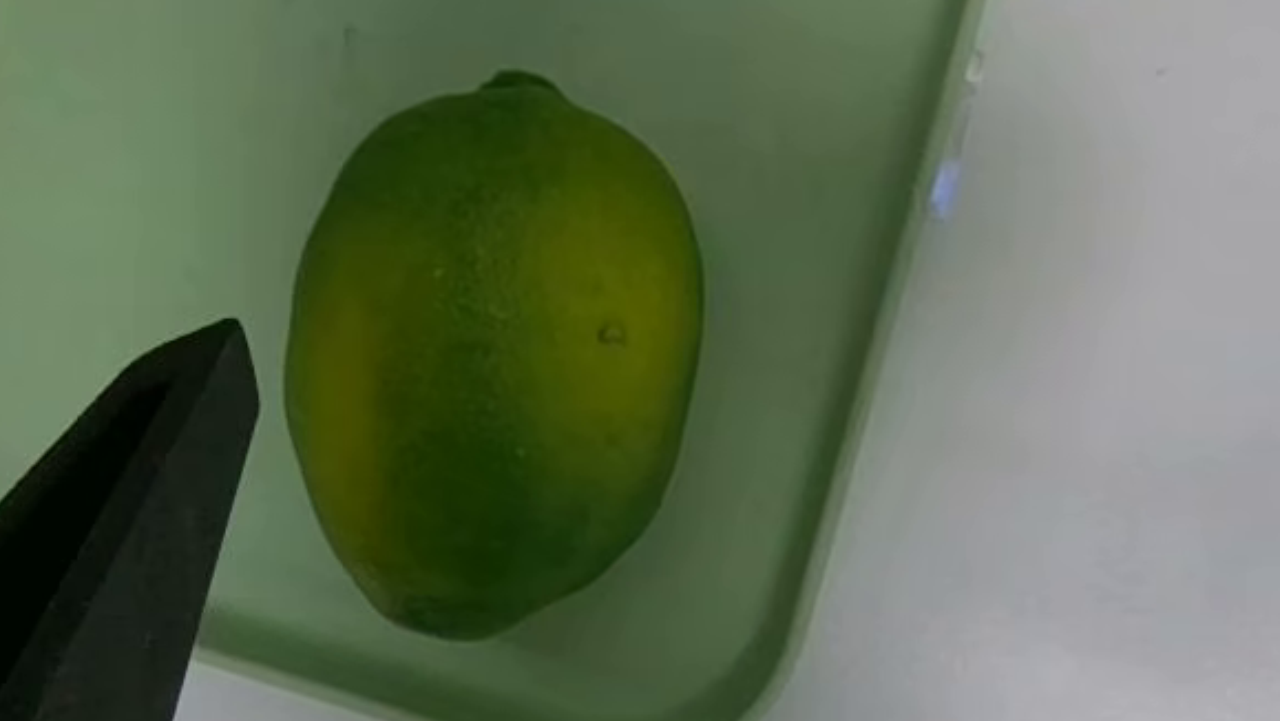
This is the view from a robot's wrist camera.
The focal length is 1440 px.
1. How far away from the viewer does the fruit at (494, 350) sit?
approximately 194mm
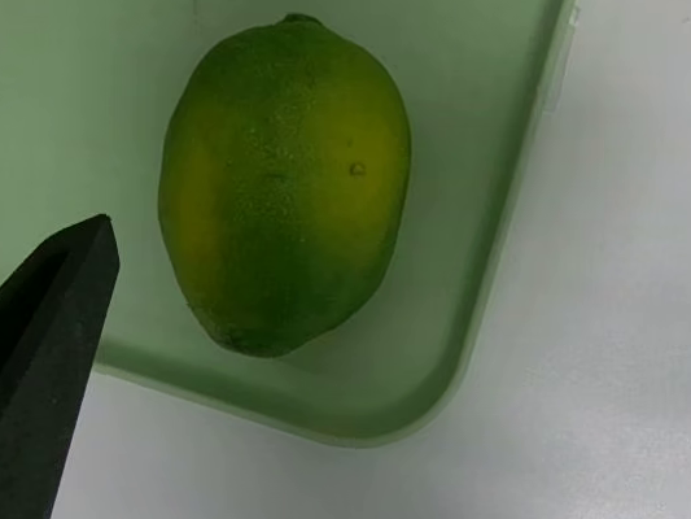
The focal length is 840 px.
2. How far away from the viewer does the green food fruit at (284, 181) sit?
approximately 187mm
